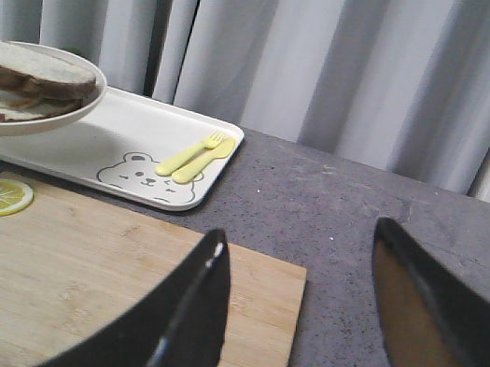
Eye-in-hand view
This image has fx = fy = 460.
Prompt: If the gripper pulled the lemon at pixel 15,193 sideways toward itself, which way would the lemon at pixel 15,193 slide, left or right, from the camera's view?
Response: right

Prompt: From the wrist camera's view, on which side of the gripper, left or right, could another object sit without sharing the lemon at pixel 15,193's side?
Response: right

